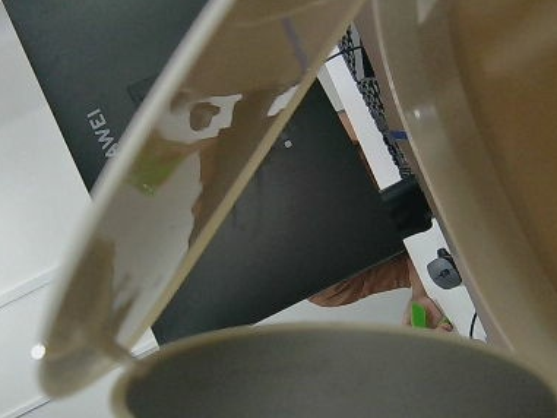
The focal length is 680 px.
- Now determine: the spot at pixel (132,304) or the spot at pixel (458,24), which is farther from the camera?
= spot at pixel (458,24)
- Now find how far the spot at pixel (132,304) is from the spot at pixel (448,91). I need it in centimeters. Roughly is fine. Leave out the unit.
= 10
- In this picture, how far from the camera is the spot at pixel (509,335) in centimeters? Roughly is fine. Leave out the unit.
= 18
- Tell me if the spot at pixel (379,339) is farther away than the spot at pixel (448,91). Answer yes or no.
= No.
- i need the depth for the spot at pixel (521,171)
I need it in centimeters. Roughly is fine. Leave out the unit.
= 18
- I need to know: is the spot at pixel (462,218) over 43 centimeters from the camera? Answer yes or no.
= No.
